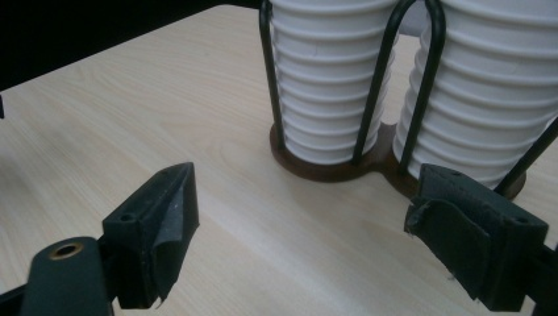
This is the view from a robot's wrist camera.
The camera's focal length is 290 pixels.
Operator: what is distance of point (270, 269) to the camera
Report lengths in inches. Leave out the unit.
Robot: 7.5
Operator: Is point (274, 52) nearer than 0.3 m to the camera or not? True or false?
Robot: True.
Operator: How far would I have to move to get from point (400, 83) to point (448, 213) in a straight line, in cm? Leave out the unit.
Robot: 29.5
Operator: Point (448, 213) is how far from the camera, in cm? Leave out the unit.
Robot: 7.9
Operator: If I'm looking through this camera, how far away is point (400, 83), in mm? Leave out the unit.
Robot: 337
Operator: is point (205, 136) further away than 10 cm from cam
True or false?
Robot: True.
